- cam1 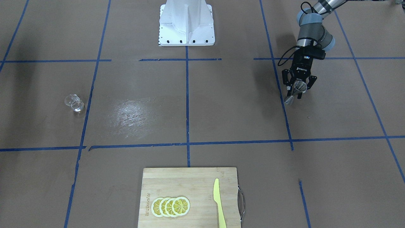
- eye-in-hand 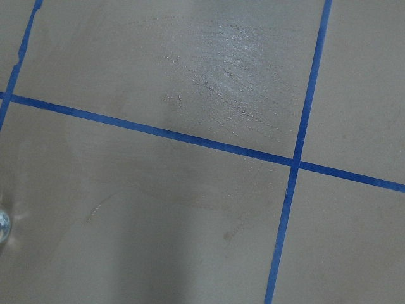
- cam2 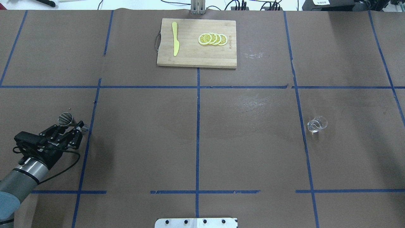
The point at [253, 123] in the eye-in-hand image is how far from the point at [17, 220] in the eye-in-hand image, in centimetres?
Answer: 33.6 centimetres
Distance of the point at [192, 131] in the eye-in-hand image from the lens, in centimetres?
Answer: 39.3 centimetres
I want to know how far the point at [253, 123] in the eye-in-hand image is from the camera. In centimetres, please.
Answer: 39.4 centimetres
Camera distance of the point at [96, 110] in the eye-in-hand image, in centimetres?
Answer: 39.7 centimetres
